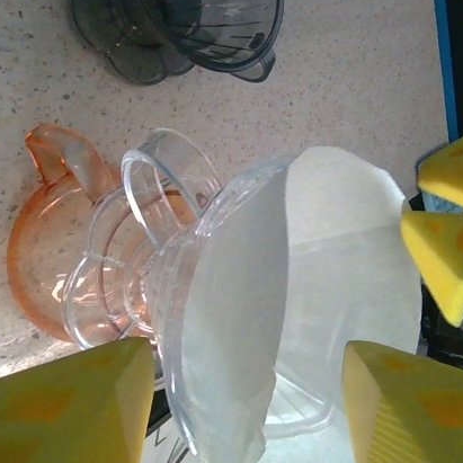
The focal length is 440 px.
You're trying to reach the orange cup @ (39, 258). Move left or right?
left

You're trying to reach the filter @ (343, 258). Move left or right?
right

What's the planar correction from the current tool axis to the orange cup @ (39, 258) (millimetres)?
115 millimetres left; 66 millimetres down

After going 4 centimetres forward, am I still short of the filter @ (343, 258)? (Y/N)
Y

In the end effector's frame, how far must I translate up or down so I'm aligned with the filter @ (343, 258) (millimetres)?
22 millimetres down

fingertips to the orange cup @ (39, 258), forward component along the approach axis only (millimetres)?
132 millimetres

